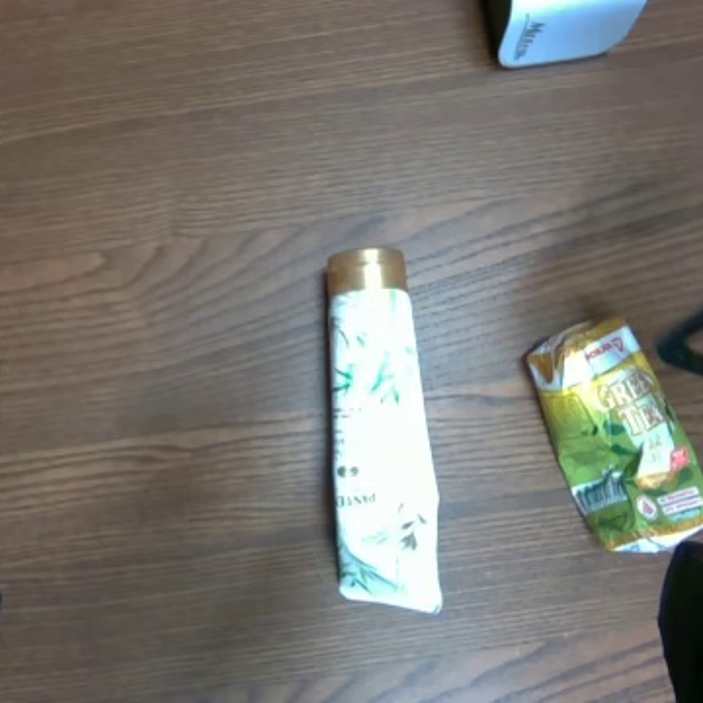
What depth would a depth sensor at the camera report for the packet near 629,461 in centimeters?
35.2 centimetres.
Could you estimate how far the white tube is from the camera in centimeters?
35.6 centimetres.
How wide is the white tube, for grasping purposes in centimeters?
5.3 centimetres.
